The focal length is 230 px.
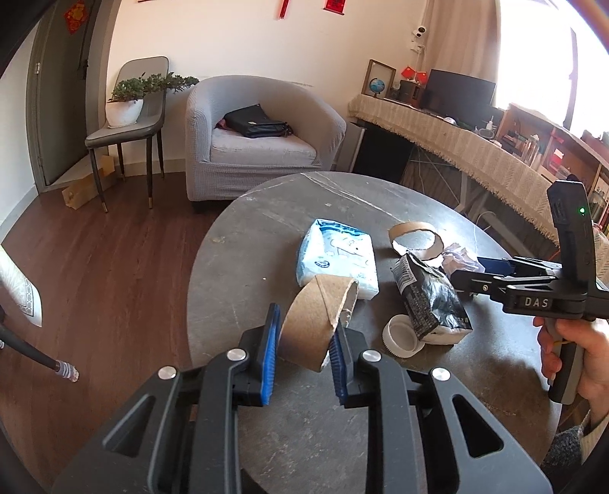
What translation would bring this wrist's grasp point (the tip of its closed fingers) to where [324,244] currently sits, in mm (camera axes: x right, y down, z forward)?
(17, -40, 51)

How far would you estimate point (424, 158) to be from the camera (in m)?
1.443

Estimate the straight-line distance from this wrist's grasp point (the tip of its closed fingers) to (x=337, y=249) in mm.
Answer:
67

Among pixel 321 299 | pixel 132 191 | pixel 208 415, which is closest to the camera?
pixel 208 415

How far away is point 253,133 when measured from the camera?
0.986 meters

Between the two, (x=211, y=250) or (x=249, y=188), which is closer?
(x=211, y=250)

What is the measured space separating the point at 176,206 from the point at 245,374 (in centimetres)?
122.9

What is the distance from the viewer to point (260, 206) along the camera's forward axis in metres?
0.239

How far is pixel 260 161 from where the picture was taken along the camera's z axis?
92.8cm

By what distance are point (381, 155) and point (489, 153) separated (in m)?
0.881

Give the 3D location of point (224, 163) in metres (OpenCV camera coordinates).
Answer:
(-0.322, -0.361, 0.878)

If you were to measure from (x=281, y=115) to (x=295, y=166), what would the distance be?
425mm

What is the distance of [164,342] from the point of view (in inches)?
22.53

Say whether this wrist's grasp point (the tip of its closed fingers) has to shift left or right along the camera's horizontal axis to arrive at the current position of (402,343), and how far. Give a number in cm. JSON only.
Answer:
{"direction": "right", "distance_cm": 6.9}

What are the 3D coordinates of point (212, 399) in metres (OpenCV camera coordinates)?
(-0.026, 0.042, 0.054)

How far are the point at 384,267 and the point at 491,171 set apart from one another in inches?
34.23

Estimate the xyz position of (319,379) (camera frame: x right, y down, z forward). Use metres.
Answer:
(0.010, 0.072, 0.118)

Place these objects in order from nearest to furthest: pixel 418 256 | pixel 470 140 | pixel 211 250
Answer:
pixel 211 250 → pixel 418 256 → pixel 470 140

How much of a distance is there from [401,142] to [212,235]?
5.377 ft

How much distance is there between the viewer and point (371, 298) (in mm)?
160

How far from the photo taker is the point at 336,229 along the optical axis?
0.203m

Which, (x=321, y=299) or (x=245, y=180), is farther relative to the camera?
(x=245, y=180)

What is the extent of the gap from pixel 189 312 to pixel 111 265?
0.910 m

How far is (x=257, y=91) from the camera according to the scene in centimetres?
112.6

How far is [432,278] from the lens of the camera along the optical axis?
0.156m

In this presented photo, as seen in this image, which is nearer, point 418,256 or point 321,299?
point 321,299

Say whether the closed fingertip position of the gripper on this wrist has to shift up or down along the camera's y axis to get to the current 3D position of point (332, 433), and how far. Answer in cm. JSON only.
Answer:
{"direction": "down", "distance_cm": 5.9}
